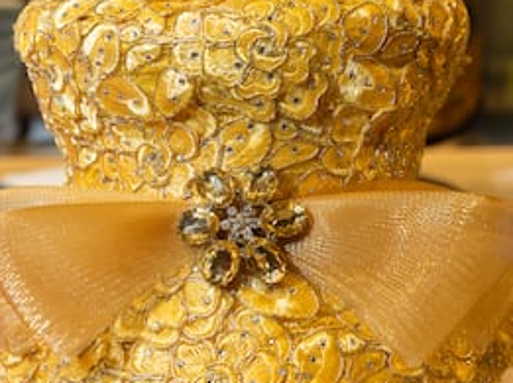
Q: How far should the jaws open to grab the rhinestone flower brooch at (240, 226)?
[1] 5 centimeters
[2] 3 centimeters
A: 1
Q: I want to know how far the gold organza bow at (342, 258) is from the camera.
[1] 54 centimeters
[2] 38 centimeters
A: 1
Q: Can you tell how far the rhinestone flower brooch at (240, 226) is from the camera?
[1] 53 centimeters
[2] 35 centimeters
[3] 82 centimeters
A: 1
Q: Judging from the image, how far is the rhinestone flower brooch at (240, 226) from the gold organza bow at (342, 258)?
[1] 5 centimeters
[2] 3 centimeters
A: 1
